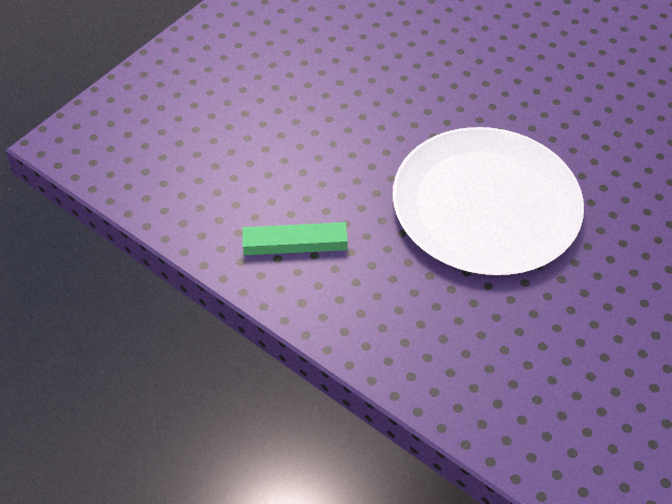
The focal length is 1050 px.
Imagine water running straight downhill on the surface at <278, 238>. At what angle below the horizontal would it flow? 1 deg.
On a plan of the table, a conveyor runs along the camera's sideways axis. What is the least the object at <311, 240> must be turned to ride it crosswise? 84 deg.
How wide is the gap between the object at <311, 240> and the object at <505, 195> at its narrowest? 3.5cm.
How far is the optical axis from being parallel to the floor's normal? 36 deg.
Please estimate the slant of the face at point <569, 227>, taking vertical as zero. 62 deg.
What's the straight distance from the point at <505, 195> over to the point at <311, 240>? 14.2cm.
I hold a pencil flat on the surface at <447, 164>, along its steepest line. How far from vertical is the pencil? 89 deg.
